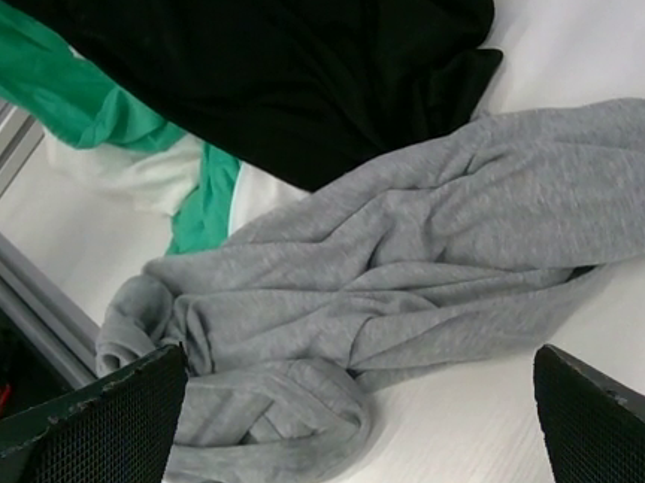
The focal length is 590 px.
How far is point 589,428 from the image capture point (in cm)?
10.6

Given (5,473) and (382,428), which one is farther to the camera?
(382,428)

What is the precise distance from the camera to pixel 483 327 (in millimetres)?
316

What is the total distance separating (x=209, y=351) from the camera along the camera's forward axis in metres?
0.405

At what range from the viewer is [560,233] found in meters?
0.307

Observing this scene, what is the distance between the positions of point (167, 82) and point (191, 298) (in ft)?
0.485

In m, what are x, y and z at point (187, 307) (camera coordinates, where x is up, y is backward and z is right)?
(-0.047, -0.420, -0.095)

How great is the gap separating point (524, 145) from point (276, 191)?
0.158 meters

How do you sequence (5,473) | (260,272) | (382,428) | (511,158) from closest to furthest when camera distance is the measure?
(5,473) → (511,158) → (382,428) → (260,272)

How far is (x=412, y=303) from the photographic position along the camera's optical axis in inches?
13.16

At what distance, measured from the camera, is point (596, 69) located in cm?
38.6

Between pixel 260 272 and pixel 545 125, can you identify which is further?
pixel 260 272

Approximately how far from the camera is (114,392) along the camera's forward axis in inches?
4.33

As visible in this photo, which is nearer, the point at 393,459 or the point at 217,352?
the point at 393,459

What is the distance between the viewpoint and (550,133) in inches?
13.07

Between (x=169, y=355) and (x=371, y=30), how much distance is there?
310 millimetres

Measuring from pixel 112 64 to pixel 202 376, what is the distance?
0.203 m

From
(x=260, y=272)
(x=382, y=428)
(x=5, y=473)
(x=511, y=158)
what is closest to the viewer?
(x=5, y=473)

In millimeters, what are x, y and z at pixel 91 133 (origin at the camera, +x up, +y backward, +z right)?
(79, -448, -169)

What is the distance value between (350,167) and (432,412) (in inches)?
6.38

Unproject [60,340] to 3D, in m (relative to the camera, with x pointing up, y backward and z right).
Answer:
(-0.086, -0.515, -0.224)

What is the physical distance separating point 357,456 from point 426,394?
2.29 inches

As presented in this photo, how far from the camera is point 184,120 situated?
369 millimetres
